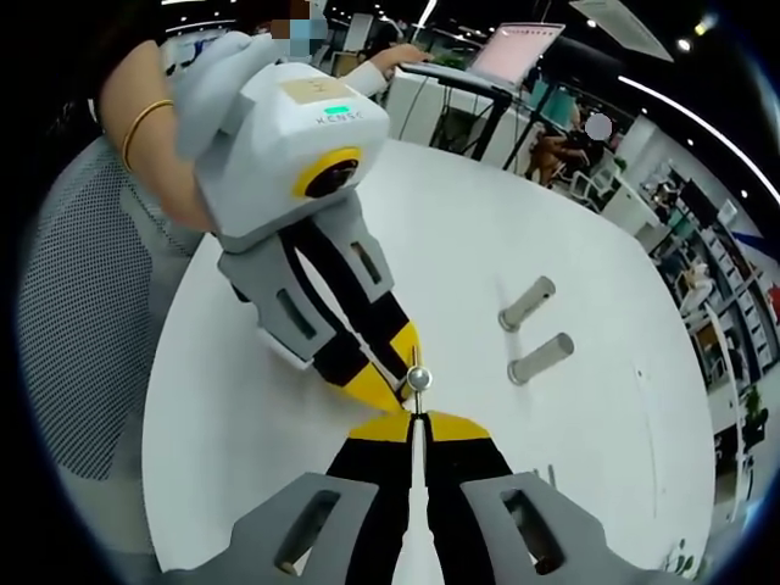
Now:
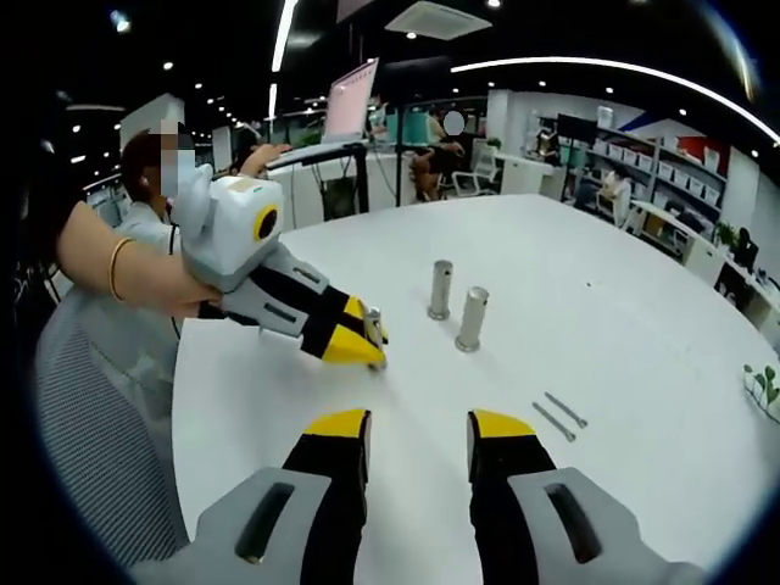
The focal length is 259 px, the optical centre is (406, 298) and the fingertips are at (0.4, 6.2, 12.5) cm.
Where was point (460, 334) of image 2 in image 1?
[518, 361]
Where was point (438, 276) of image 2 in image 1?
[534, 291]
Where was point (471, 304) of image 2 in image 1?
[551, 346]
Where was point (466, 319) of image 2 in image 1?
[536, 354]
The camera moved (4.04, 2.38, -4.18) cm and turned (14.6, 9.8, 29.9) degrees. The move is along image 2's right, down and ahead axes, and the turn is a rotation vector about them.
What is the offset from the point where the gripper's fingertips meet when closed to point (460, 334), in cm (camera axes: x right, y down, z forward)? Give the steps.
In image 1: (518, 361)
Lens distortion: too large to triangulate
Depth by eye ≈ 25.1 cm
Right of the camera = (x - centre x) · depth / focal length = (460 - 406) · 25.1 / 259 = 5.2 cm
Down from the camera = (y - centre y) · depth / focal length = (334 - 298) · 25.1 / 259 = 3.5 cm
From the fingertips = (right, down, depth) - fingertips = (5.2, 3.5, 25.1) - (0.4, 6.2, 12.5) = (4.8, -2.7, 12.6) cm
Is that point where the fingertips would close? no
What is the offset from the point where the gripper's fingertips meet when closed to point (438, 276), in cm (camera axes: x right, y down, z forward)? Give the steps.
In image 1: (534, 291)
Lens distortion: too large to triangulate
Depth by eye ≈ 26.1 cm
Right of the camera = (x - centre x) · depth / focal length = (438 - 406) · 26.1 / 259 = 3.2 cm
Down from the camera = (y - centre y) · depth / focal length = (276 - 298) · 26.1 / 259 = -2.2 cm
From the fingertips = (right, down, depth) - fingertips = (3.2, -2.2, 26.1) - (0.4, 6.2, 12.5) = (2.8, -8.4, 13.6) cm
Is that point where the fingertips would close? no
